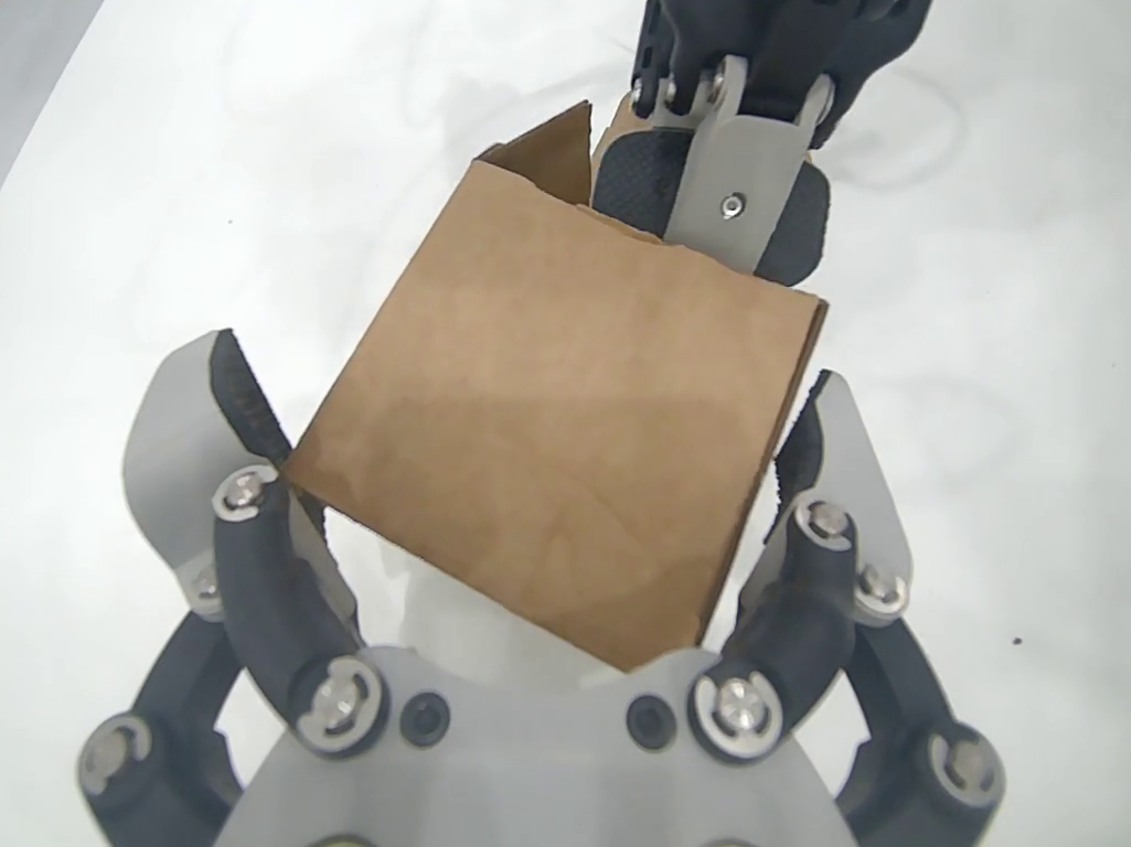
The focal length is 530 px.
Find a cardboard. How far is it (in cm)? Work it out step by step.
Pixel: (556, 414)
Opposite edges: (404, 273), (758, 484)
Span in the image = sqrt((758 - 404)^2 + (484 - 273)^2) = 412 px
Real span: about 7.8 cm
Distance from the camera = focal length * real span / span in the image = 530 * 7.8 / 412 = 10.0 cm
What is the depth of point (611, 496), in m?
0.089
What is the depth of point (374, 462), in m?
0.093
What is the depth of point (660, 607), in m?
0.086
